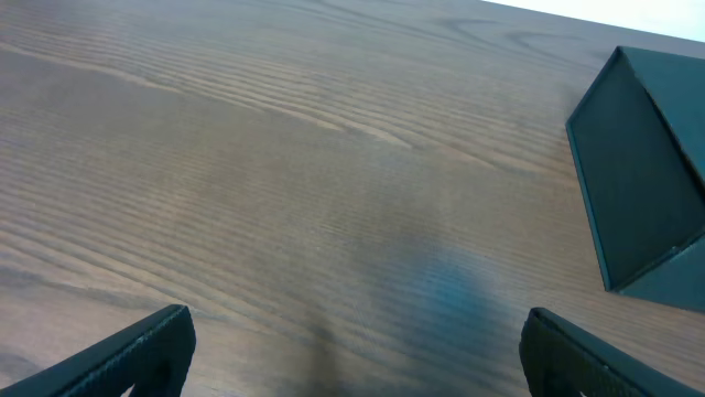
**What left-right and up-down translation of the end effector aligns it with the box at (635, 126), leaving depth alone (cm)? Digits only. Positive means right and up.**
+19.6, +0.8

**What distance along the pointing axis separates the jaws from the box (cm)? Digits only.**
17.5

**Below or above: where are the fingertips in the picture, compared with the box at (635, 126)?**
below

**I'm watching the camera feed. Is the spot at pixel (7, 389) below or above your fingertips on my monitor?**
below

